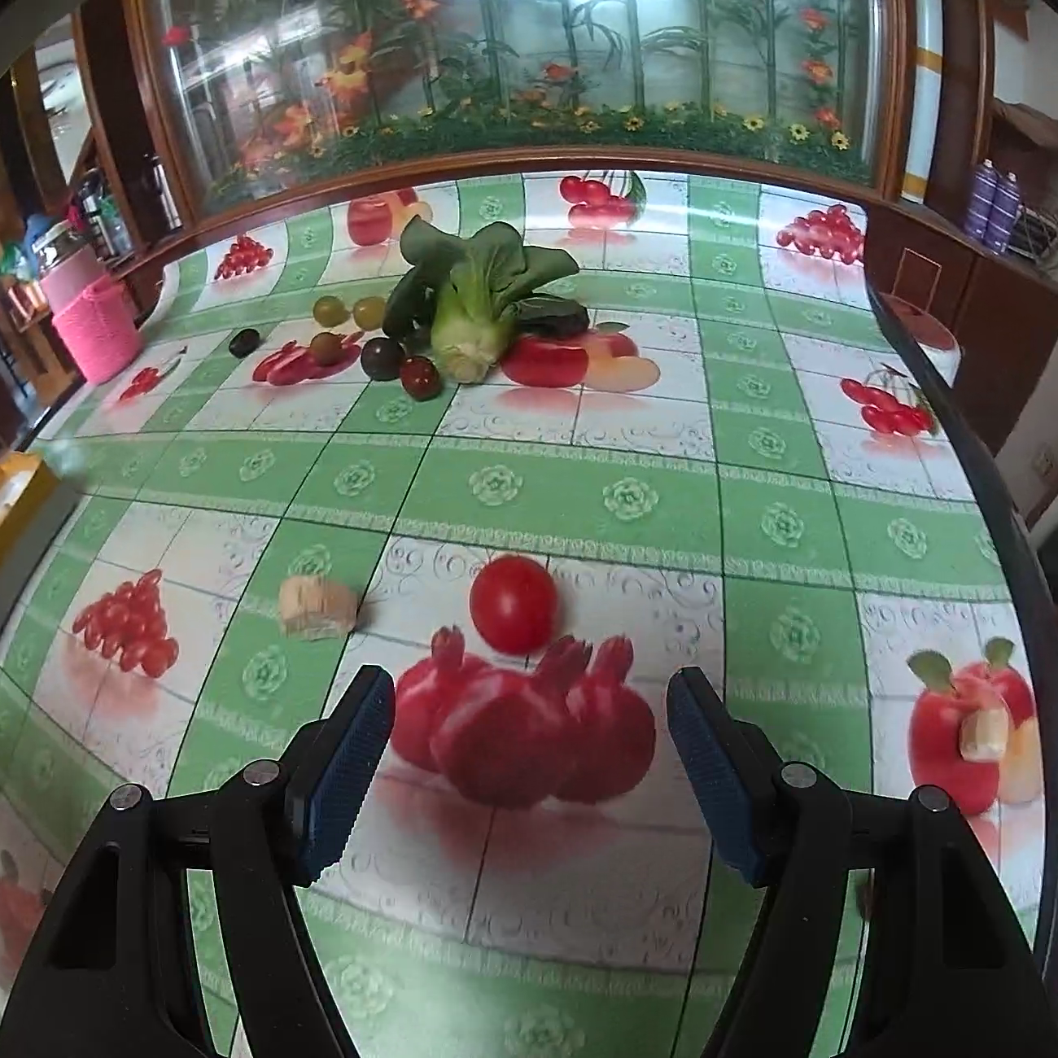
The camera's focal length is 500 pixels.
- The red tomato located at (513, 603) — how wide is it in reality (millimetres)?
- 29 mm
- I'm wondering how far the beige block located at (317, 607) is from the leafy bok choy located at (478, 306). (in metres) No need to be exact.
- 0.18 m
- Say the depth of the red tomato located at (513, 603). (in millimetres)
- 151 mm
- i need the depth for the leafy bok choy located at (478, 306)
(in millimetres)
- 248 mm
